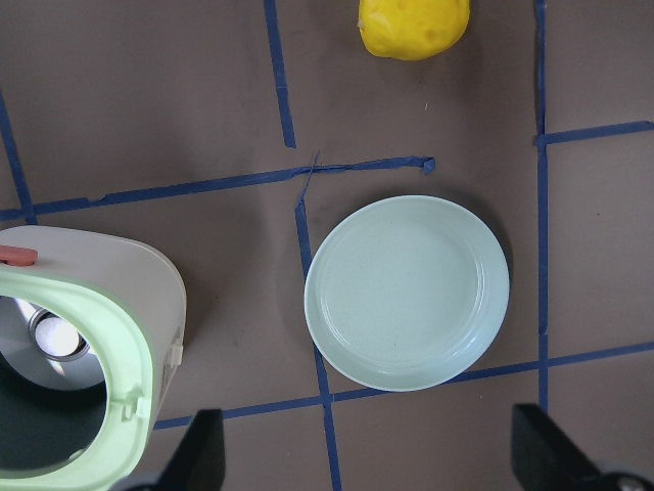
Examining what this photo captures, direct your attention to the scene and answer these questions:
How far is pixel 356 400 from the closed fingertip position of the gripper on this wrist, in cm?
36.2

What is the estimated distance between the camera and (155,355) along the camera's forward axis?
0.32 metres

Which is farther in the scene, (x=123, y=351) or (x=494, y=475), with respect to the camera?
(x=494, y=475)

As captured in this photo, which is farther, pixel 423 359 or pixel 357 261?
pixel 423 359

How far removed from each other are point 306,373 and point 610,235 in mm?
341

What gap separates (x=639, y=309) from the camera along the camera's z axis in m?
0.51

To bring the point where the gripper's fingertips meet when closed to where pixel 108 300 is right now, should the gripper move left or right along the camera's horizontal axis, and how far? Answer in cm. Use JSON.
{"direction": "left", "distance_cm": 14.7}

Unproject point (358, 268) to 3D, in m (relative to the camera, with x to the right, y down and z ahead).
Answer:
(0.028, 0.022, 0.459)

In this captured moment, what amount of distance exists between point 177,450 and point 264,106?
0.35m

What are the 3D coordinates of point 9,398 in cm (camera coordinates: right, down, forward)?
(-26.6, 12.7, 39.3)

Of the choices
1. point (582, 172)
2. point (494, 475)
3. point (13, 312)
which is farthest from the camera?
point (494, 475)

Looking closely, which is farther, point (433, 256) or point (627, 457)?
point (627, 457)

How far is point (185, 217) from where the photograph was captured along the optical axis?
444mm

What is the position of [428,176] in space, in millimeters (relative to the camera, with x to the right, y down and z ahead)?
(95, -66, 452)

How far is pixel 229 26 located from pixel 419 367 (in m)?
0.37

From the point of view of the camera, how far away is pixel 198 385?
0.49 m

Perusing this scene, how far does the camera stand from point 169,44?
1.332ft

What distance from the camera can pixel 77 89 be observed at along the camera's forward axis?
409 mm

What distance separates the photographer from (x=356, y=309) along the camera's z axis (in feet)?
1.54

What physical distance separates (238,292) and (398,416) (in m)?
0.22

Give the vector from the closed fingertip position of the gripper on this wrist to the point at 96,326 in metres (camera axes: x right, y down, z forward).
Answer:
(-0.150, -0.009, 0.122)

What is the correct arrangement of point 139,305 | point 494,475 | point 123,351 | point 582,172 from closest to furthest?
point 123,351 < point 139,305 < point 582,172 < point 494,475

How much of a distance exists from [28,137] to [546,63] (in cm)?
46.8

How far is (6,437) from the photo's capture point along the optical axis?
0.35 metres

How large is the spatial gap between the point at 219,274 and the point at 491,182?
27.7 centimetres

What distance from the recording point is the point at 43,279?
284mm

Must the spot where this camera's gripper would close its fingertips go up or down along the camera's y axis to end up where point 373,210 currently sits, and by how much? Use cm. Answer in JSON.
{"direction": "up", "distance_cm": 9.0}
